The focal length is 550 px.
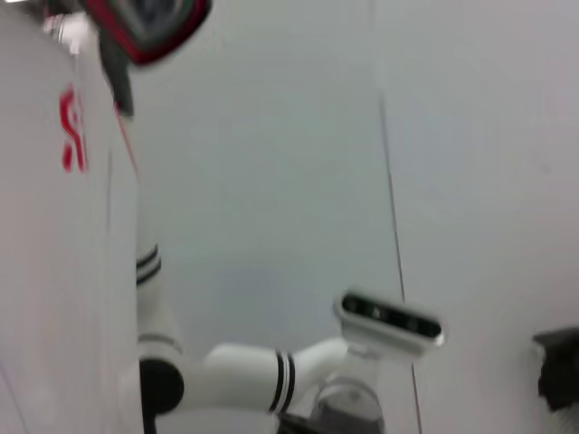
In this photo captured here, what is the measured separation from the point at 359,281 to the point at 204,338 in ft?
0.834

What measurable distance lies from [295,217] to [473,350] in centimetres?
35.3

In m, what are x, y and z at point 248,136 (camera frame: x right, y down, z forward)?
(-0.071, -0.125, 0.822)

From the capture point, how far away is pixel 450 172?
84.6cm

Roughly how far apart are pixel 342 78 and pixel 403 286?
1.095 feet

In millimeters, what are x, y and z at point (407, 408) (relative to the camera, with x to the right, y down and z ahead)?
(177, 300, 872)

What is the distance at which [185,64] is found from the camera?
0.808 metres

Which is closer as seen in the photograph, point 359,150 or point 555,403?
point 555,403

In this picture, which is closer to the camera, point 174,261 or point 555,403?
point 555,403

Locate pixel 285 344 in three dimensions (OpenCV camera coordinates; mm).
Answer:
(-16, 194, 848)

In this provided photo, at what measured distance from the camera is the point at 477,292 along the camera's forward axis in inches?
34.05

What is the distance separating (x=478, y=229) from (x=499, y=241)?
0.040 meters

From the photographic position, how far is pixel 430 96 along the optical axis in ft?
2.730

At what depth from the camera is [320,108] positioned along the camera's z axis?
82.5 cm

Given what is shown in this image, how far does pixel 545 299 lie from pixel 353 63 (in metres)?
0.476

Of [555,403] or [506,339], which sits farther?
[506,339]

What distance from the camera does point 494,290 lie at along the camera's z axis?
0.866m

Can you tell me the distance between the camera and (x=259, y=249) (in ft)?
2.744

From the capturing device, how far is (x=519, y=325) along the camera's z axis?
872 millimetres

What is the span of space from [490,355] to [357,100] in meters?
0.452

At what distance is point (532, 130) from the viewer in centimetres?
84.6
